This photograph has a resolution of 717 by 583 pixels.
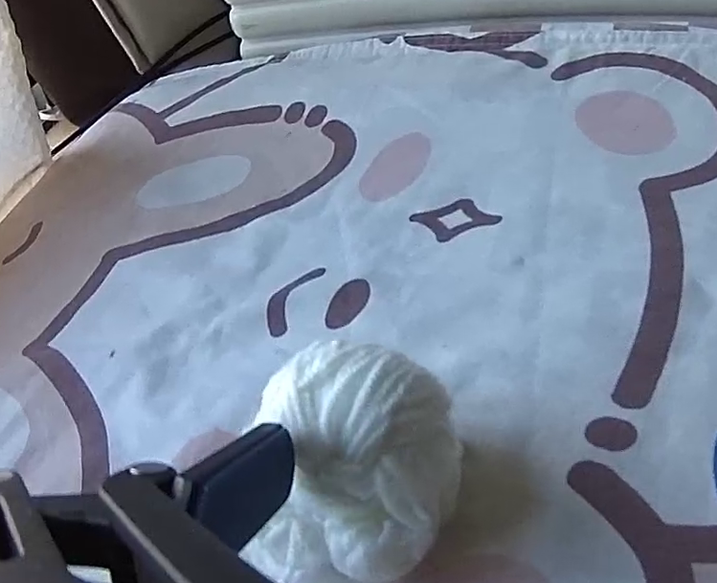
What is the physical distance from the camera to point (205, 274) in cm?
30.6

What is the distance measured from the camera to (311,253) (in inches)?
11.61

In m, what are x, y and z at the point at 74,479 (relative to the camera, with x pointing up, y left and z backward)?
(-0.068, 0.107, -0.242)

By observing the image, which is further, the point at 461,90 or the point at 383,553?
the point at 461,90

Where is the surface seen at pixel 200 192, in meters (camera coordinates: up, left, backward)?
(0.049, 0.082, -0.359)

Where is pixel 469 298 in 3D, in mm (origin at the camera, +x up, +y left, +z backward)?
(-2, -39, -253)

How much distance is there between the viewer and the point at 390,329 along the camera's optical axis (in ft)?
0.826

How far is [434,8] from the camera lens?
0.396 m

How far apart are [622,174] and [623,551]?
0.165 metres

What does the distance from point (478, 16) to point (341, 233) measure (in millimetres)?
180

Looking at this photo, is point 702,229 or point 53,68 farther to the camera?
point 53,68

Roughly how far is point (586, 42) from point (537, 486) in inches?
9.97

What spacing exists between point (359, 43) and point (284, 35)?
0.062 metres

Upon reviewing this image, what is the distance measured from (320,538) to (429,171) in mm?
189

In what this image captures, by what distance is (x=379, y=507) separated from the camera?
15.9cm

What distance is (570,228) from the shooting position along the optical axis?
0.264 m

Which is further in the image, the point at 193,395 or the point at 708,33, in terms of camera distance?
the point at 708,33

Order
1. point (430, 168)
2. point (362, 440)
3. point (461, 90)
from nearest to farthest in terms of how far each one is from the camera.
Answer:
1. point (362, 440)
2. point (430, 168)
3. point (461, 90)

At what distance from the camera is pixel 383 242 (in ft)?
0.943

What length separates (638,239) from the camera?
0.249 m

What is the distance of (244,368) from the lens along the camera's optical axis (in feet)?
0.845

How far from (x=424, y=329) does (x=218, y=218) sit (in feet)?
0.439

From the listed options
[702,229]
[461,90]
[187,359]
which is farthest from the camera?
[461,90]
